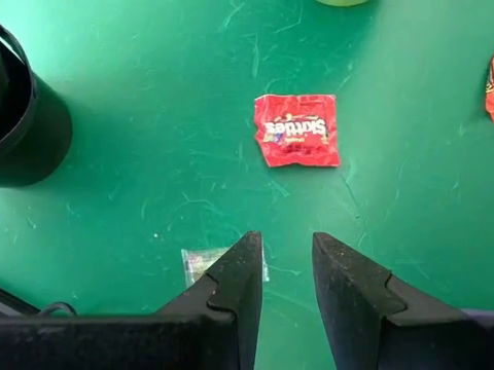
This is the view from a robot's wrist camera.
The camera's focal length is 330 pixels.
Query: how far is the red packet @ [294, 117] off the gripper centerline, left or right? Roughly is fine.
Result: Approximately 1 in to the right.
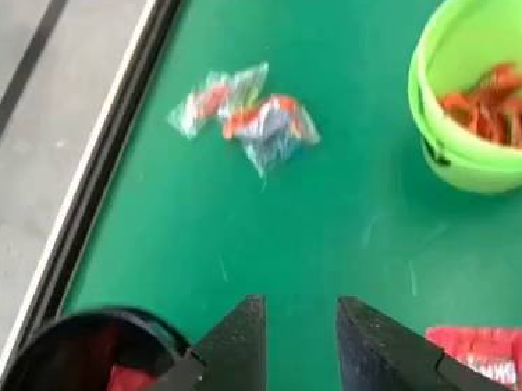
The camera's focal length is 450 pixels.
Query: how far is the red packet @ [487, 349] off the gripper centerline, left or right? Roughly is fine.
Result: Approximately 7 in to the right.
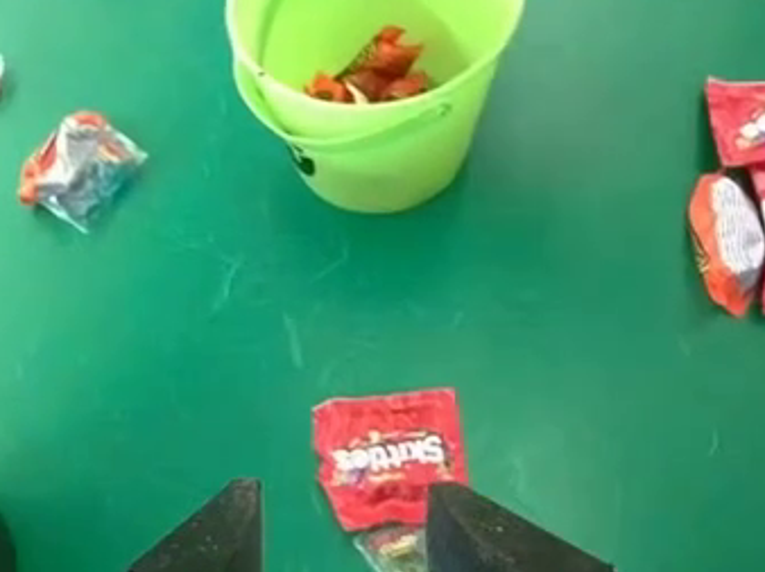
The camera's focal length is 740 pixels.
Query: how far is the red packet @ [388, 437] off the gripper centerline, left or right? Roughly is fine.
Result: Approximately 2 in to the right.
